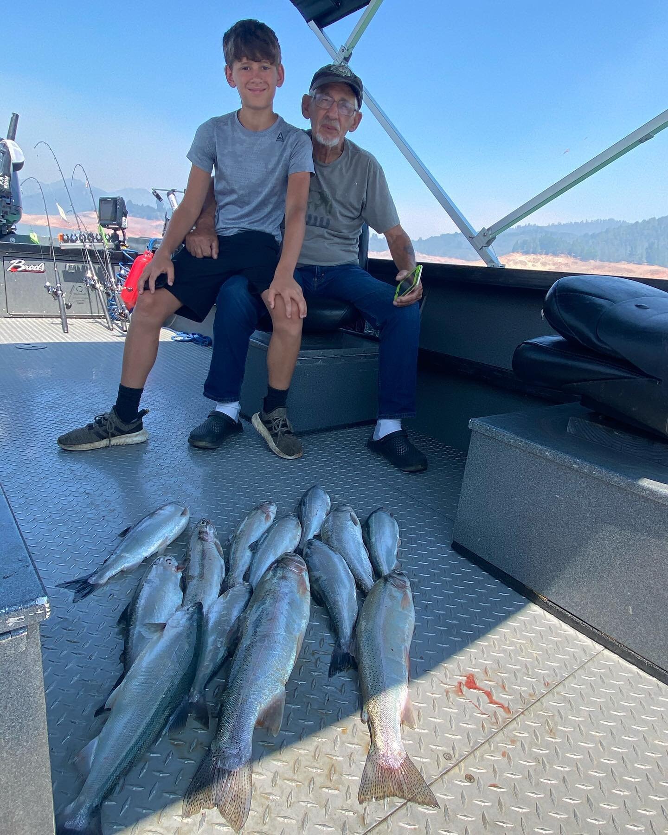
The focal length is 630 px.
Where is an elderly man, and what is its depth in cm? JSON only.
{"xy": [330, 278], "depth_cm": 216.2}
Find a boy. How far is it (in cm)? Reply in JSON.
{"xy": [241, 247], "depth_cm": 202.1}
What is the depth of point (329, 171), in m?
2.156
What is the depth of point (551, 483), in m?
1.329
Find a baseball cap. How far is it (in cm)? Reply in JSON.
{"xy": [338, 79], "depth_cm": 201.9}
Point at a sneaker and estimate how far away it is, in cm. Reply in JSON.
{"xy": [105, 433], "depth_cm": 187.5}
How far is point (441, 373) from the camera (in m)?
2.245
